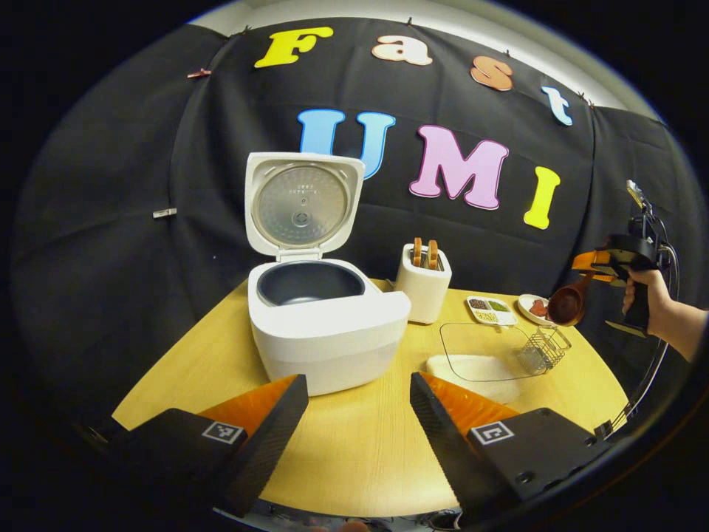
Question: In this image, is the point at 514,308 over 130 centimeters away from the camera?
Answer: No.

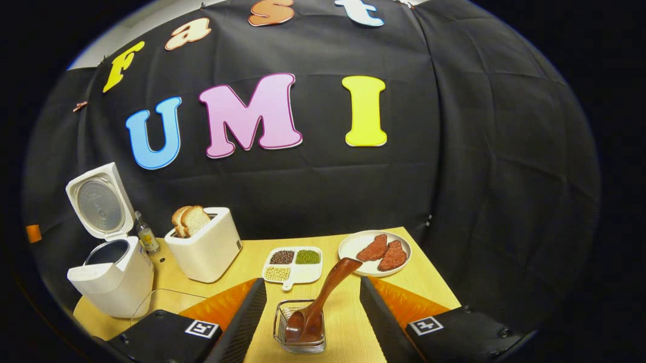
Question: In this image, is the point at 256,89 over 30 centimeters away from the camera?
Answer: Yes.

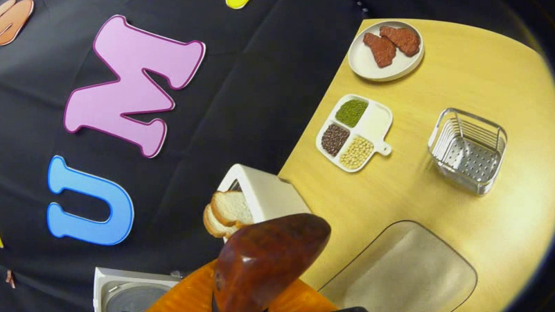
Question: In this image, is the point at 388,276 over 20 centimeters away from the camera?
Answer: Yes.

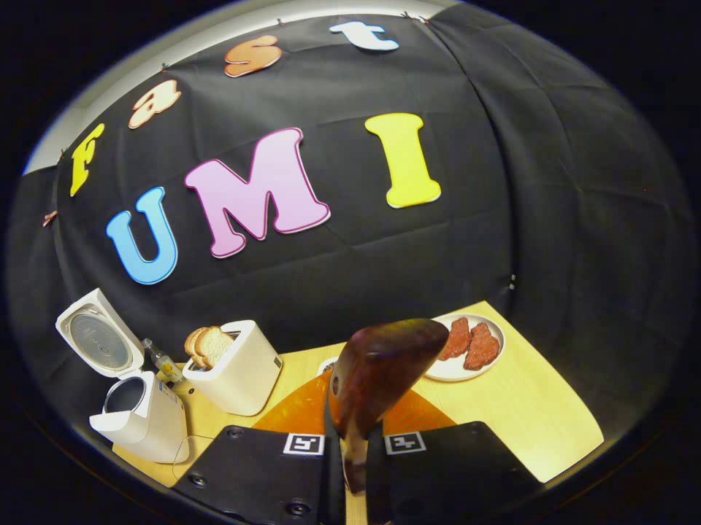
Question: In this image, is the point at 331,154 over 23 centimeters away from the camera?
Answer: Yes.

